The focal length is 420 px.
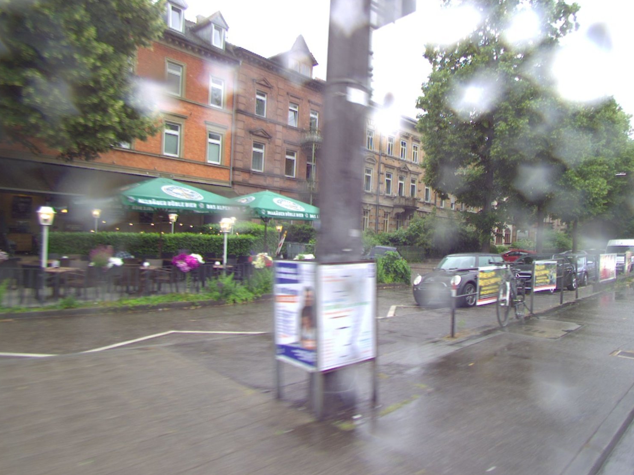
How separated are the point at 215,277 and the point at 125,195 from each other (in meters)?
3.17

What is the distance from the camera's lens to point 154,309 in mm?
10320

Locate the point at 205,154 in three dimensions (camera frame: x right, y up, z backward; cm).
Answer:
(-682, 490, -2665)

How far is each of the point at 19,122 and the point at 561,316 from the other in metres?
13.9

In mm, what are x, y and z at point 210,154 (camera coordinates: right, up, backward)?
(-6646, 5062, -27239)

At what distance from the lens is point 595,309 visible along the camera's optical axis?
8.09 meters

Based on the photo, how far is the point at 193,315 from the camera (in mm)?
9326

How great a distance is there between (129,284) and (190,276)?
6.17 ft

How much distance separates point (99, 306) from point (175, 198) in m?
3.59

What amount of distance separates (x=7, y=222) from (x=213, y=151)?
1144 cm

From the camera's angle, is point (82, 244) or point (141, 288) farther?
point (82, 244)

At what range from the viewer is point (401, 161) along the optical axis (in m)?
41.0

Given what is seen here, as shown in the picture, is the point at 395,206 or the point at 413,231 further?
the point at 395,206

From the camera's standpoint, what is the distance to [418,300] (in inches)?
471

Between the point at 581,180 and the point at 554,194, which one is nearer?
the point at 581,180

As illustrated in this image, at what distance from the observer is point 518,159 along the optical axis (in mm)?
21742

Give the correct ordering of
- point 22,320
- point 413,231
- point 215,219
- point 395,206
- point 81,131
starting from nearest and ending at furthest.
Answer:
1. point 22,320
2. point 81,131
3. point 215,219
4. point 413,231
5. point 395,206

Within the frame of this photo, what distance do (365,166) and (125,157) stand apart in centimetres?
2034

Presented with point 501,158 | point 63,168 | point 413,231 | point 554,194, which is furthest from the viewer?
point 413,231

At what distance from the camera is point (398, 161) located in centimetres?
4068

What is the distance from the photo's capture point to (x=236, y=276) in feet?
42.2

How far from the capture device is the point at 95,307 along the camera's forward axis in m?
9.78

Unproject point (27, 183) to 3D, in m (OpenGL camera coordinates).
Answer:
(-12.00, 2.15, -18.36)
